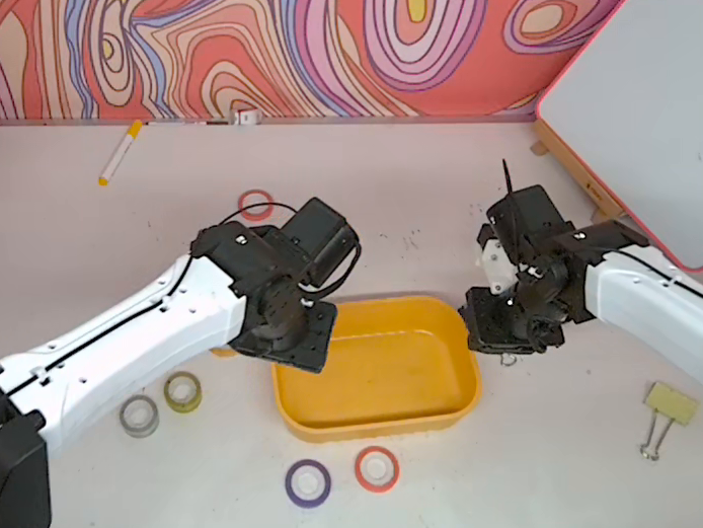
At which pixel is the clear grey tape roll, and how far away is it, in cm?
(138, 413), 90.7 cm
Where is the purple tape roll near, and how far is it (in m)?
(307, 483), 0.857 m
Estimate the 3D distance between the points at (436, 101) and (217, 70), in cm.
36.7
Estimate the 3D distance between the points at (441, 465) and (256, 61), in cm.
65.3
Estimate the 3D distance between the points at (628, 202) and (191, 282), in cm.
75.0
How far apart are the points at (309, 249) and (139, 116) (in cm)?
67.8
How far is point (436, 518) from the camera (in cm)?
83.8
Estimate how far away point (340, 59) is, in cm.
118.4
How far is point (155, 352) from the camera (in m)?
0.506
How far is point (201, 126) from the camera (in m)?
1.235
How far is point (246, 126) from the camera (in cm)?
121.5
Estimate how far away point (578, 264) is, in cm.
62.8
